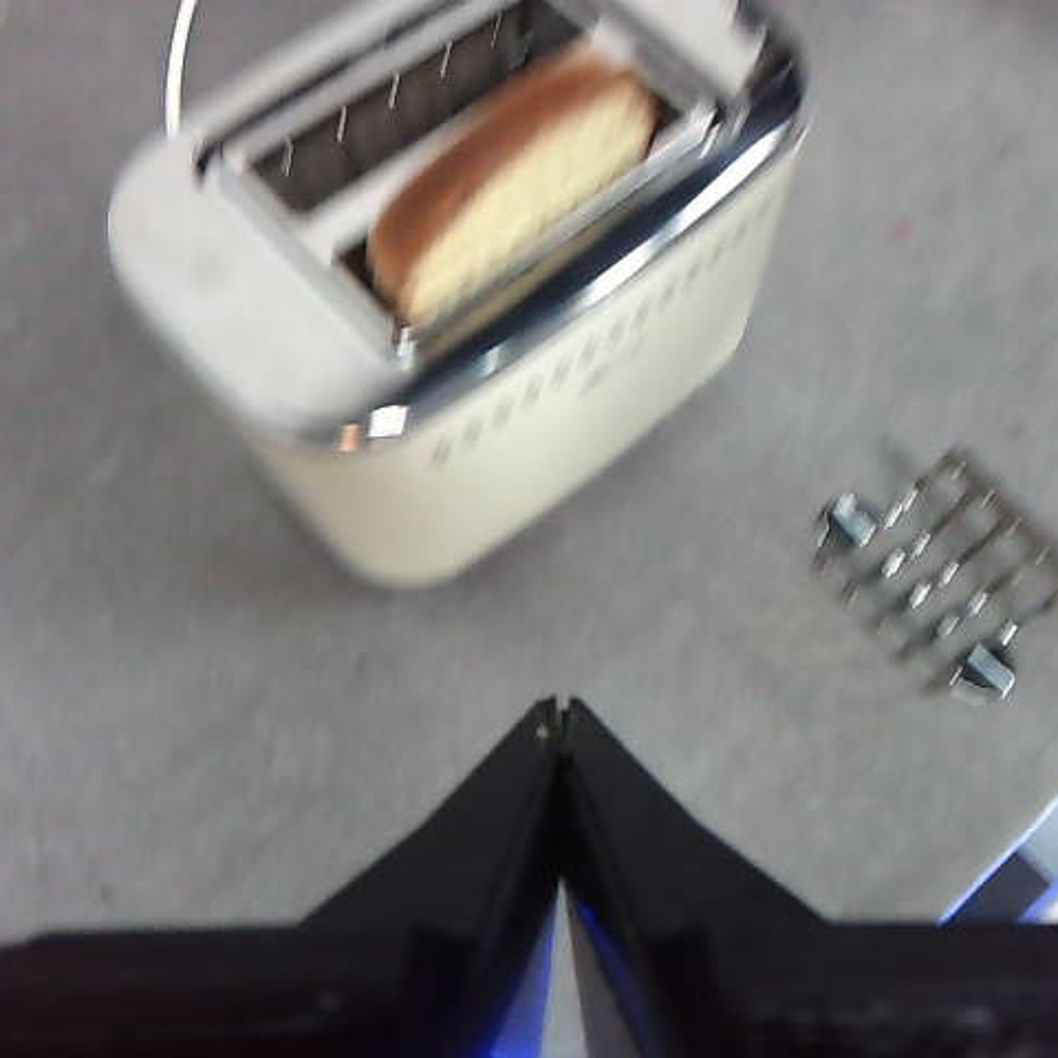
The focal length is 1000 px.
How far should the jaws open to grab the bread at (569, 122) (centimeters)?
4cm
What is the longest measurement of the bread at (569, 122) (centimeters)?
11cm
Guess how far the bread at (569, 122) is from the lens. Measure in centimeters.
33cm
Please report the distance between the lens and the toaster at (417, 441). Measure in centimeters.
33cm
